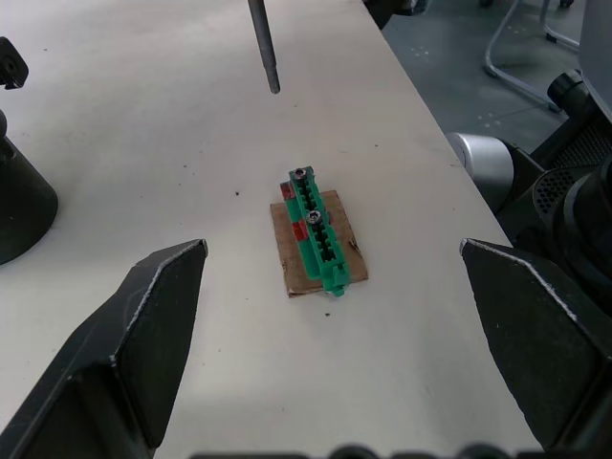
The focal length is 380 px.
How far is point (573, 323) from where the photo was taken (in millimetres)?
61

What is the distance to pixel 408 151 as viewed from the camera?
164 mm

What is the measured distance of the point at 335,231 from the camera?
0.139 meters

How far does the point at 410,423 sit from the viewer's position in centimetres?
10.4

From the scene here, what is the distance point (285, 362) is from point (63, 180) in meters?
0.130

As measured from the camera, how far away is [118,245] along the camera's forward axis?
0.476 ft

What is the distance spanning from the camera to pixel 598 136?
0.417m

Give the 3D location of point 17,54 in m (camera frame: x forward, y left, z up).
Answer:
(0.121, 0.094, 0.057)

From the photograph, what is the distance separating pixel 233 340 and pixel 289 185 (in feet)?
0.197

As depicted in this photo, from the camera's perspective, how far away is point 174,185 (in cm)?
16.2

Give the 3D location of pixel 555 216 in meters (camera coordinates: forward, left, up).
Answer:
(0.241, -0.162, 0.007)

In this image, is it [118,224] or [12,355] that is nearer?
[12,355]

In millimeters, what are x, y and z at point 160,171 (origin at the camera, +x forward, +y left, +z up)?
(166, 65, 25)

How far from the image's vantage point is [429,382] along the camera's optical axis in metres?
0.110

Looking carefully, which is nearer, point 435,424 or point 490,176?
point 435,424

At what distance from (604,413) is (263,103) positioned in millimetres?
174

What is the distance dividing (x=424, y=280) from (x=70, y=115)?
191 mm

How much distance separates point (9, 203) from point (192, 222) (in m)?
0.064

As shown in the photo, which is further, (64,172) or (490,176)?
(490,176)

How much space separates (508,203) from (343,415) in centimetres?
28.5

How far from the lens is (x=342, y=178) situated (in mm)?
158

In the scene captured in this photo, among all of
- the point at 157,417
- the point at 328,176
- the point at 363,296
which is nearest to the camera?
the point at 157,417

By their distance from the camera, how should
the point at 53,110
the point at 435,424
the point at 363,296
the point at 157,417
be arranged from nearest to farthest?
the point at 157,417
the point at 435,424
the point at 363,296
the point at 53,110
